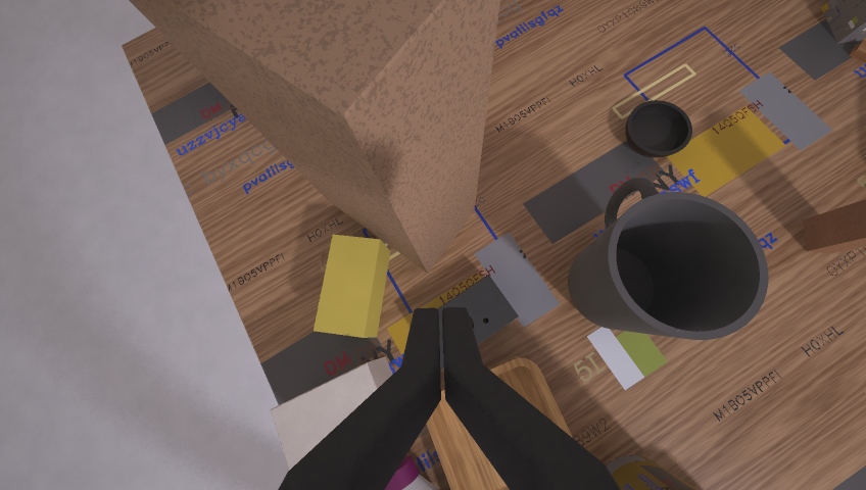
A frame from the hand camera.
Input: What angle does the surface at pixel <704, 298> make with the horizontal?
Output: 86°
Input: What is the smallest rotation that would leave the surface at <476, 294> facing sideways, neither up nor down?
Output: 90°
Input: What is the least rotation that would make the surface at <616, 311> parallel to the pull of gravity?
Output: 4°
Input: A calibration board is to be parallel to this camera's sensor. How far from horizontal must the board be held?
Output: 15°
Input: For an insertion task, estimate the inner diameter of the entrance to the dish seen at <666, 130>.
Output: 0.053 m
